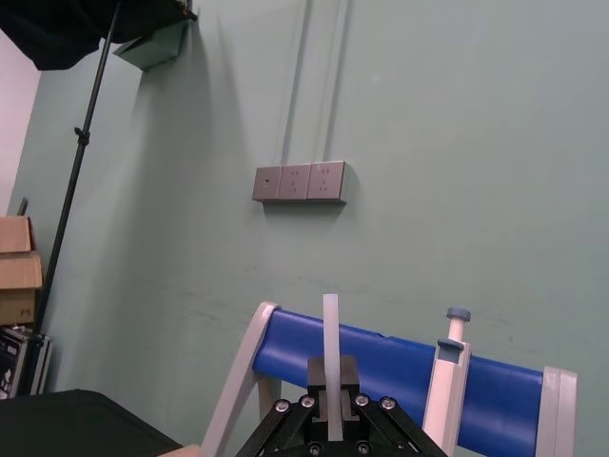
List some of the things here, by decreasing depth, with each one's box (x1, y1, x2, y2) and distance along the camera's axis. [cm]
1. cardboard box: [0, 216, 43, 326], 156.9 cm
2. black softbox: [0, 0, 192, 70], 113.6 cm
3. wall power socket: [252, 161, 347, 204], 86.1 cm
4. blue folding chair: [201, 302, 577, 457], 27.3 cm

